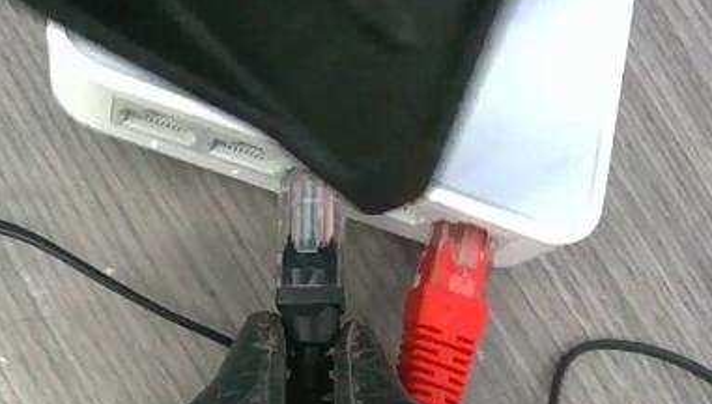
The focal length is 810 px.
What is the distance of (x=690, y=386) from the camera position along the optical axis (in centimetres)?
17.9

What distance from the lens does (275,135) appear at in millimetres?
110

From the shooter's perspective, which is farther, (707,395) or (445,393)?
(707,395)

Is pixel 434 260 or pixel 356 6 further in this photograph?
pixel 434 260

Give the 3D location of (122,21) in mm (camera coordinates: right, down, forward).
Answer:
(-25, -19, 86)

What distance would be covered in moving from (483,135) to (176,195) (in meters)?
0.062

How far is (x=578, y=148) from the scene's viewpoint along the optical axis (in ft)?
0.490

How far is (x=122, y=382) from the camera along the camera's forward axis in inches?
6.03

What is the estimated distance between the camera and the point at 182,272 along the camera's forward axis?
0.525ft

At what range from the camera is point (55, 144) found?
0.160 m

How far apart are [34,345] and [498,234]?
0.294ft

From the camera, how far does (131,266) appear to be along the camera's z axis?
15.8 cm

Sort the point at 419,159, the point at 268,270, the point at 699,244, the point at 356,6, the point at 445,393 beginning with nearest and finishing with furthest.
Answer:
the point at 356,6, the point at 419,159, the point at 445,393, the point at 268,270, the point at 699,244

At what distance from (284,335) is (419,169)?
0.035 metres

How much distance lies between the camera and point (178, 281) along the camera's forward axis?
0.523 ft

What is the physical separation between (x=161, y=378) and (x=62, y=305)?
0.078 feet

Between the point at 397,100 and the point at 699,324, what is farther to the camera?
the point at 699,324

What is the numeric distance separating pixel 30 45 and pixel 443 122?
96mm

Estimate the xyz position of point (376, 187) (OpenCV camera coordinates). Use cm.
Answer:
(0.3, -0.2, 11.9)

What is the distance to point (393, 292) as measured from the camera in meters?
0.169

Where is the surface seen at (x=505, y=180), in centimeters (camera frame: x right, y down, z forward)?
(2.6, -0.4, 14.5)

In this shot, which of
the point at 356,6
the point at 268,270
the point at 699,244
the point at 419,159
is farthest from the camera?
the point at 699,244

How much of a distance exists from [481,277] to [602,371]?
4.8cm
